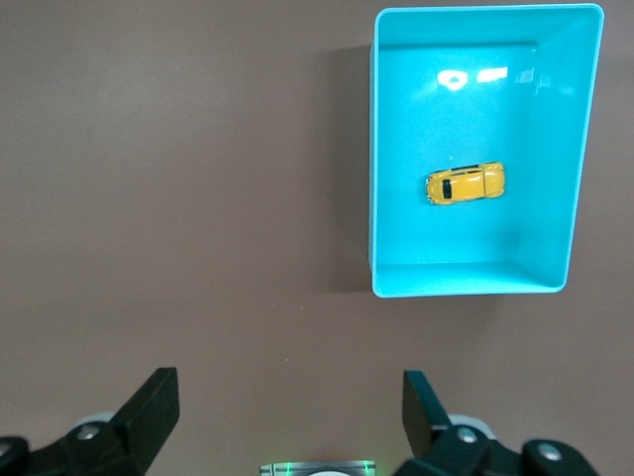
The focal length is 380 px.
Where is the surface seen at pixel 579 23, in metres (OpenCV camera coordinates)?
(0.290, -0.242, 0.425)

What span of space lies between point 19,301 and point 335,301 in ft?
1.55

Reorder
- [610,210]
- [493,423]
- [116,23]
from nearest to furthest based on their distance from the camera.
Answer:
[116,23]
[610,210]
[493,423]

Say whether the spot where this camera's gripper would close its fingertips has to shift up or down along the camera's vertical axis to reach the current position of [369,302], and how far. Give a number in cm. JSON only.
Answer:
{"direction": "down", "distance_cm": 3.5}

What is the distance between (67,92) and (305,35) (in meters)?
0.32

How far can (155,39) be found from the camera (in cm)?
48.7

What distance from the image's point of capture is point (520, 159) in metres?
0.53

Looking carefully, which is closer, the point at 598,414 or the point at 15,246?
the point at 15,246

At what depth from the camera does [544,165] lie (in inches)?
19.49

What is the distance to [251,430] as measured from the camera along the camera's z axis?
2.072 feet

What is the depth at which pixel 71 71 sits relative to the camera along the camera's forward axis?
0.49 meters

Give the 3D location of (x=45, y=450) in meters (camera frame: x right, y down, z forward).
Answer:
(-0.077, 0.059, 0.107)

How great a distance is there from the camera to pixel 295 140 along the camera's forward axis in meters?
0.52

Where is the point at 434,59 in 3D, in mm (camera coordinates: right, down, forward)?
(150, -235, 499)

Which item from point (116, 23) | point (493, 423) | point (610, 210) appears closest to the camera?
point (116, 23)

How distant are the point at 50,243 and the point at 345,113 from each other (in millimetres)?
459

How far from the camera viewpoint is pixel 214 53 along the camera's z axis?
0.49 m

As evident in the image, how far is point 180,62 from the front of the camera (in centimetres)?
49.4

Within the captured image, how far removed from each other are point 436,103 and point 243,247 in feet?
1.09

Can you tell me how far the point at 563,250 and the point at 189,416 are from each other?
0.60 meters

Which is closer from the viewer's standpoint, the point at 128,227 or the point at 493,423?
the point at 128,227

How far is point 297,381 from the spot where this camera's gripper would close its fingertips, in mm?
476

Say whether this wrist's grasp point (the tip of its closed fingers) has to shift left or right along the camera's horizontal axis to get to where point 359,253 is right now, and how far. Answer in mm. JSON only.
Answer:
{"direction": "right", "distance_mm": 68}

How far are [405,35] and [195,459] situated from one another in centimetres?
71.8

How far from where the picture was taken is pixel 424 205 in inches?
21.47

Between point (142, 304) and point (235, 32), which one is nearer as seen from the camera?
point (235, 32)

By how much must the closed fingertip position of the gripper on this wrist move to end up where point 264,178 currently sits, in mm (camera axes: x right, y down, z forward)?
(-64, -144, 368)
